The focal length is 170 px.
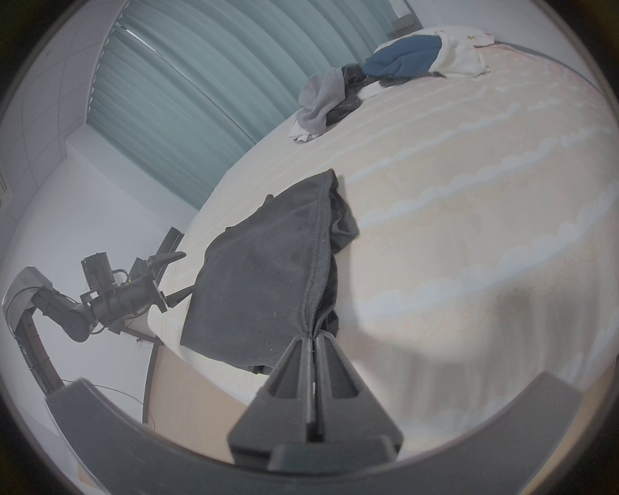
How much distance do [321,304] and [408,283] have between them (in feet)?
0.196

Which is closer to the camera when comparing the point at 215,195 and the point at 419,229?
the point at 419,229

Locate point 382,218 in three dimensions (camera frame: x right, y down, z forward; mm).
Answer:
(63, -25, 136)

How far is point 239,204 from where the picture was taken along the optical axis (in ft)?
1.442

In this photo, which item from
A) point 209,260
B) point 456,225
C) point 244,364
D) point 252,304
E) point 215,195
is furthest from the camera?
point 215,195

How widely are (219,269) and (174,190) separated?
2.731m

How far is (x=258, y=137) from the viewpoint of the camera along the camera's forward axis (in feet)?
4.716

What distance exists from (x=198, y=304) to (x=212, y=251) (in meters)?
0.105

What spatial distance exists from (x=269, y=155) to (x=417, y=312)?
646 millimetres

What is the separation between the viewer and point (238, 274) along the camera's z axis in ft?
0.651

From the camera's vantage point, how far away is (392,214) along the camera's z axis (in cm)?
13.3

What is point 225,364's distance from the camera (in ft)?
0.515

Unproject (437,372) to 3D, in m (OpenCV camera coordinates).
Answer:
(0.067, 0.065, 0.061)

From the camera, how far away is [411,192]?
13.0 centimetres

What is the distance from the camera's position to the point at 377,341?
0.090 m

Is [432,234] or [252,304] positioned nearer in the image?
[432,234]

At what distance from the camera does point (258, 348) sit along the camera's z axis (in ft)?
0.413

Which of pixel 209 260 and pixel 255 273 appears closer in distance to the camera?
pixel 255 273

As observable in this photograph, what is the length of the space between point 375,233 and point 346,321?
0.074m

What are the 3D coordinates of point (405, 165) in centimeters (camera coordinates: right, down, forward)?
(10.1, -8.6, 14.9)

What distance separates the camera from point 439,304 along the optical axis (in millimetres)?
79

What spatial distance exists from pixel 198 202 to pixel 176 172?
22.55 inches

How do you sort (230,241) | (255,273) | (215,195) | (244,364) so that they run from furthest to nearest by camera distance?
1. (215,195)
2. (230,241)
3. (255,273)
4. (244,364)
